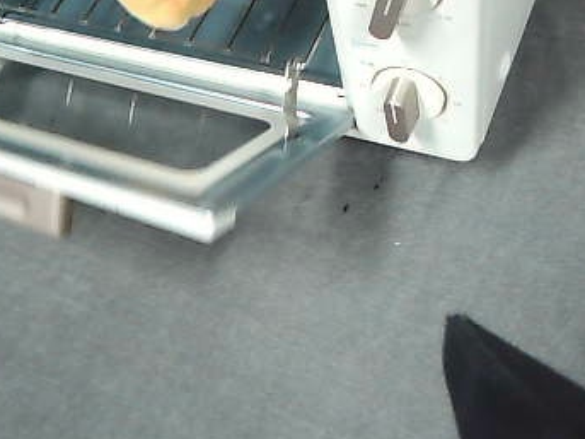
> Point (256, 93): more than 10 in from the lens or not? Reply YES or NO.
YES
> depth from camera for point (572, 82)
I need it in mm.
460 mm
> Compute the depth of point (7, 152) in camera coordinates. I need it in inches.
13.0 in
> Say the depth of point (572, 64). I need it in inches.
18.4 in
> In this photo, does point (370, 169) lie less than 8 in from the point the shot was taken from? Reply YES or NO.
NO
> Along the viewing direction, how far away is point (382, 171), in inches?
17.8 in
